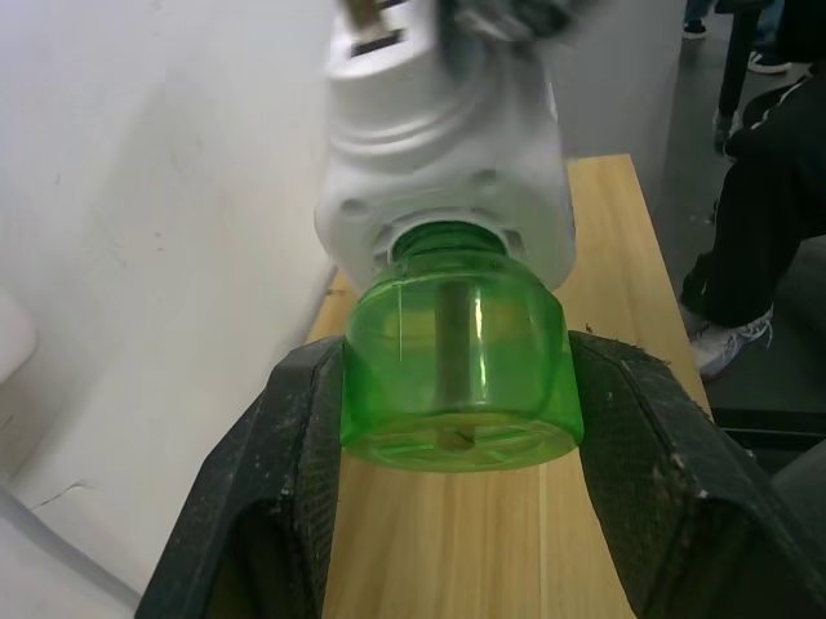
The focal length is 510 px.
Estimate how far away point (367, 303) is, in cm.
9.5
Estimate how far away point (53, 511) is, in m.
0.222
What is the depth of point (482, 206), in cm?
9.6
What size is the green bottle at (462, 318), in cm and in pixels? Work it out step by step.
Real size ≈ 4.9 cm
Edge pixels: (462, 223), (462, 471)
Size in pixels = 471 - 223 = 248 px
